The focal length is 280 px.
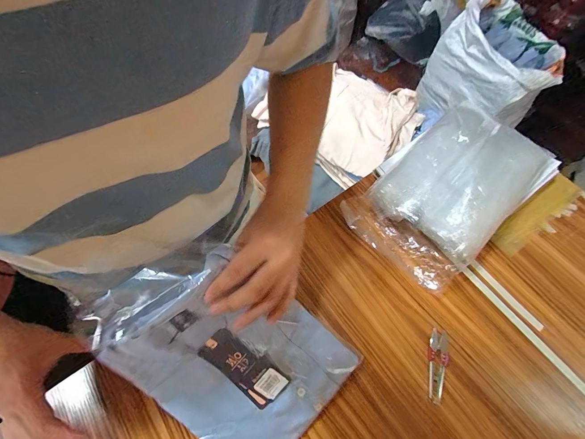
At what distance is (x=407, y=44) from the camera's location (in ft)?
5.50

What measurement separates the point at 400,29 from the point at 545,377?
183.0 cm

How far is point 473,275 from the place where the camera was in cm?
45.8

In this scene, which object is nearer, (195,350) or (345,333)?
(195,350)

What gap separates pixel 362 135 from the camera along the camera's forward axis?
808mm

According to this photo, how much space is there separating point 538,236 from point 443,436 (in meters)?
0.36

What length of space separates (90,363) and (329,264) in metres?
0.39

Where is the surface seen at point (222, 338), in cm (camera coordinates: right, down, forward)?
(-8.6, 14.6, 34.6)

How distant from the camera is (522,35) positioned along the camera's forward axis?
1035mm

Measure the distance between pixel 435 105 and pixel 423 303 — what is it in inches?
42.44

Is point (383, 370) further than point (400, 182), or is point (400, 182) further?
point (400, 182)

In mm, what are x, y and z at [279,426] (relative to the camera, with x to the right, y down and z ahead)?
(-16, 267, 363)

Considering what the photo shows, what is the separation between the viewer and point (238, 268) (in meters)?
0.29

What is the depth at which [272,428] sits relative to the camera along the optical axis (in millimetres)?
362

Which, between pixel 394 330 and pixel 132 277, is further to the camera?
pixel 394 330

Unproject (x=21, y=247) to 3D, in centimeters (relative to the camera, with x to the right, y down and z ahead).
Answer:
(-24.3, 2.5, 25.2)

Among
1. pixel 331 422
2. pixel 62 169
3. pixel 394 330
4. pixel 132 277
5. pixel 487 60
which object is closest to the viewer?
pixel 62 169

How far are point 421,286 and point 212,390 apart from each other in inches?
13.45

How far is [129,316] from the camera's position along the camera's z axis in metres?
0.32

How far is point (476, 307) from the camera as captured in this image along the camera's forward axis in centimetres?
44.1

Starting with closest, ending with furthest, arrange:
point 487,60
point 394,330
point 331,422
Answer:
point 331,422
point 394,330
point 487,60

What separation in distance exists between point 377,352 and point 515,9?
4.380 ft

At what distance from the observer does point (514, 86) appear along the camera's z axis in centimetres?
95.7
